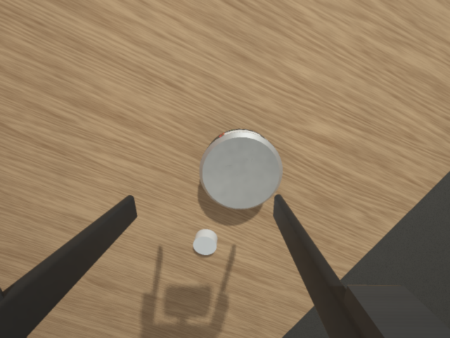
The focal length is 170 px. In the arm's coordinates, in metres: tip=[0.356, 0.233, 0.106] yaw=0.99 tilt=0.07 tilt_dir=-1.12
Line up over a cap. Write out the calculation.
Cap: pixel (205, 241)
Going straight down, the gripper lands at: (213, 176)
Gap right in the image ~ -0.017 m
Gap up in the image ~ -0.104 m
Image right, in the arm's axes = (cos(yaw), sin(yaw)) = (cos(0.99), sin(0.99)) = (0.549, 0.836)
Image up, in the arm's axes = (-sin(yaw), cos(yaw)) = (-0.836, 0.549)
Move = gap right * image right + gap up * image up = -0.017 * (0.549, 0.836) + (-0.104) * (-0.836, 0.549) = (0.078, -0.071) m
Goal = tip + move = (0.356, 0.233) + (0.078, -0.071) = (0.434, 0.162) m
Distance to move = sqrt(0.078**2 + (-0.071)**2) = 0.105 m
Lined up to begin with (within 0.02 m)? 0.105 >= 0.02, so no
